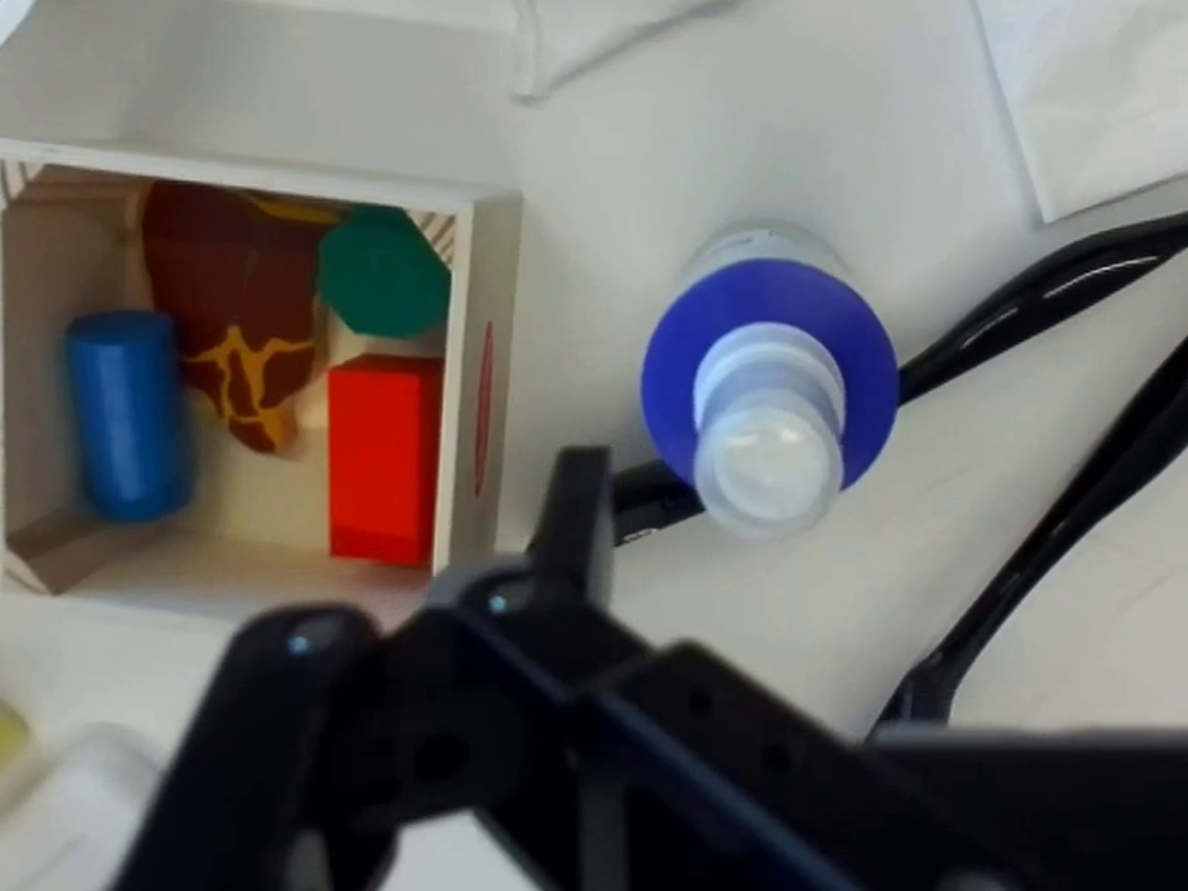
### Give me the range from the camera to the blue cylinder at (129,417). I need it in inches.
13.1 in

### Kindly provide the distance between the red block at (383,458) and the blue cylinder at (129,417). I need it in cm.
7.8 cm

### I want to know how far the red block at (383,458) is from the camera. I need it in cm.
33.4 cm

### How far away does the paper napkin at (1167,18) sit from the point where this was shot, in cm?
33.0 cm

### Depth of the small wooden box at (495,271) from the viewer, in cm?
32.7 cm

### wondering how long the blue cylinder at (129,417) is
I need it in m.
0.067 m

